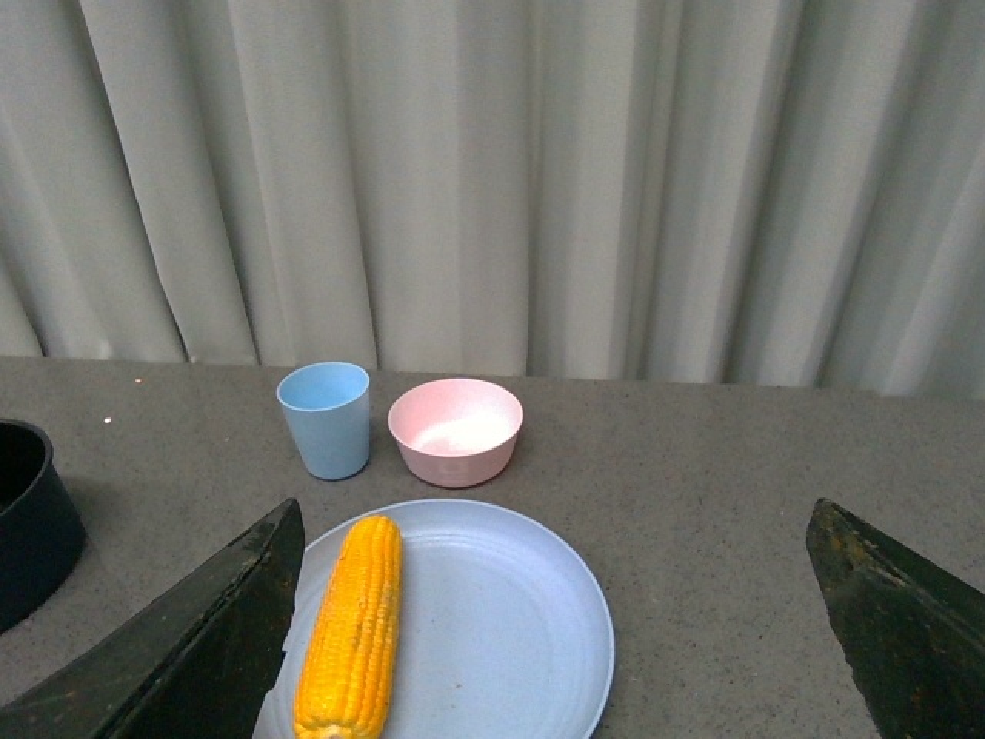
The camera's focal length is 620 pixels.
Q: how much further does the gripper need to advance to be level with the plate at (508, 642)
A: 177 millimetres
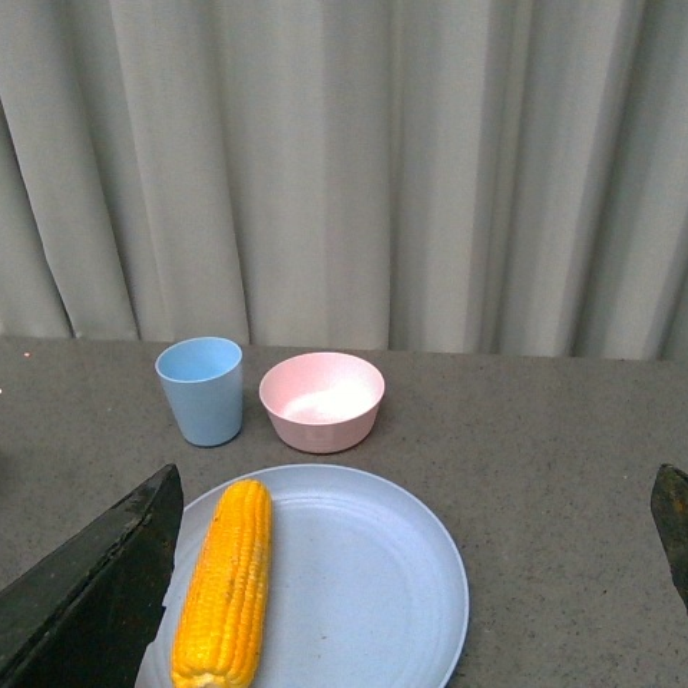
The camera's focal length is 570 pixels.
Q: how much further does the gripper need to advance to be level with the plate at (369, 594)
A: 180 millimetres
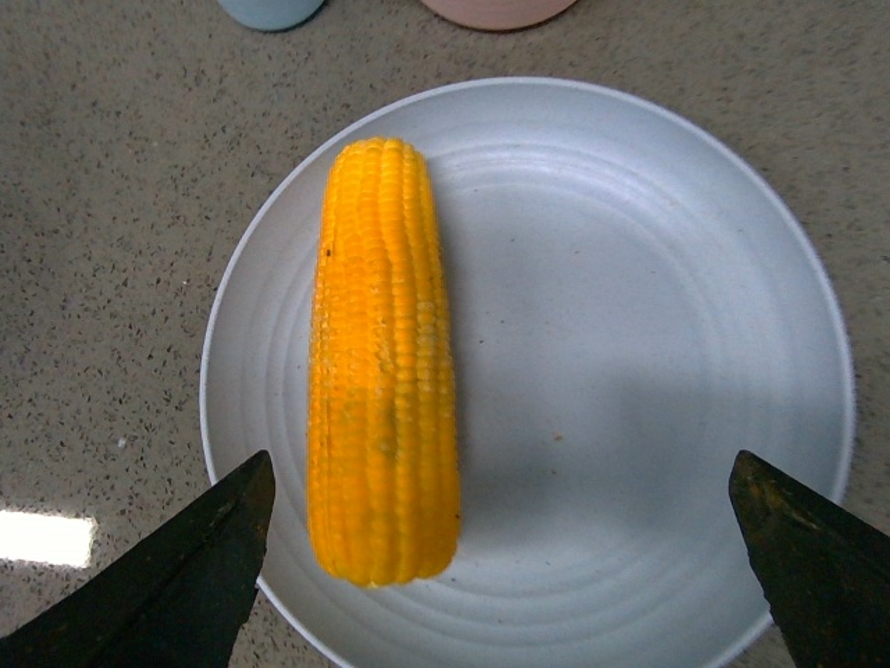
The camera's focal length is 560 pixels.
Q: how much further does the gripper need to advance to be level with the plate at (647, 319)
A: 109 millimetres
